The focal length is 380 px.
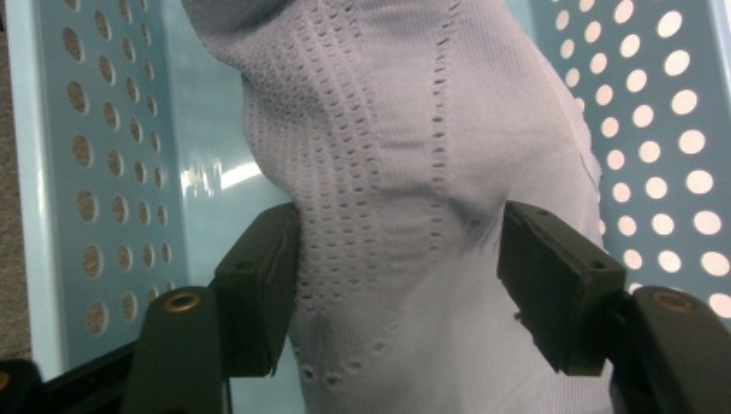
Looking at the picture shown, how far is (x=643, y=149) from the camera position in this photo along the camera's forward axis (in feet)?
0.50

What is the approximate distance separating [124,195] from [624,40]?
20.0 centimetres

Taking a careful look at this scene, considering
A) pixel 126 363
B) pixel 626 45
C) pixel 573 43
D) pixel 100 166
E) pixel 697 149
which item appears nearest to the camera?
pixel 126 363

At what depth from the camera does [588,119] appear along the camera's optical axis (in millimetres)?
176

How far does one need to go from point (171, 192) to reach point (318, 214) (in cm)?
9.5

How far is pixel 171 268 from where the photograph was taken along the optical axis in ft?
0.48

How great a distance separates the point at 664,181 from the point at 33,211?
0.20 metres

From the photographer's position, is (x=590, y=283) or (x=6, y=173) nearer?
(x=590, y=283)

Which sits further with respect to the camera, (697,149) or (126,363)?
(697,149)

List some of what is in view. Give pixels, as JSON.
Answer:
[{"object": "cloth", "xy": [388, 130]}]

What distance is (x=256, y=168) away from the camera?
0.17 metres

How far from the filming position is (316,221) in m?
0.09

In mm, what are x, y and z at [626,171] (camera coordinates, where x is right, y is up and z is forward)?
(113, 16, 161)

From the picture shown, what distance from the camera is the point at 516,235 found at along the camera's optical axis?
91mm

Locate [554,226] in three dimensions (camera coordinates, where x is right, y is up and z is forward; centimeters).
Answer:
(4.3, -0.4, 8.5)

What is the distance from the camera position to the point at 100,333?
0.323 ft

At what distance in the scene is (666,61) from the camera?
0.460 feet

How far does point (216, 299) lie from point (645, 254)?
0.17 m
